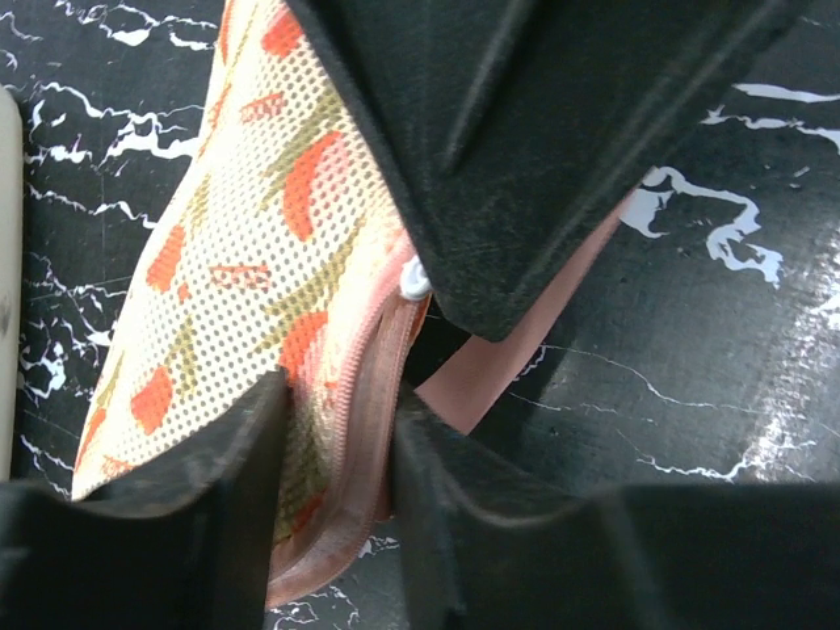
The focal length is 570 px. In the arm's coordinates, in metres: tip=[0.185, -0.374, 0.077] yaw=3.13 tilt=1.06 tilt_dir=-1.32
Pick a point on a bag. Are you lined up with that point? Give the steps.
Bag: at (280, 281)
Going straight down, the gripper lands at: (333, 391)
Error right in the picture ≈ -0.012 m
Error up in the picture ≈ 0.029 m
Picture right, in the arm's axes = (cos(yaw), sin(yaw)) = (cos(3.13), sin(3.13)) = (-1.000, 0.012)
Picture up, in the arm's axes = (-sin(yaw), cos(yaw)) = (-0.012, -1.000)
Move = error right * picture right + error up * picture up = -0.012 * (-1.000, 0.012) + 0.029 * (-0.012, -1.000) = (0.012, -0.029) m
Target = tip + move = (0.185, -0.374) + (0.012, -0.029) = (0.197, -0.403) m
Length of the move = sqrt(0.012^2 + (-0.029)^2) = 0.031 m
Lined up (within 0.02 m)? 0.031 >= 0.02, so no
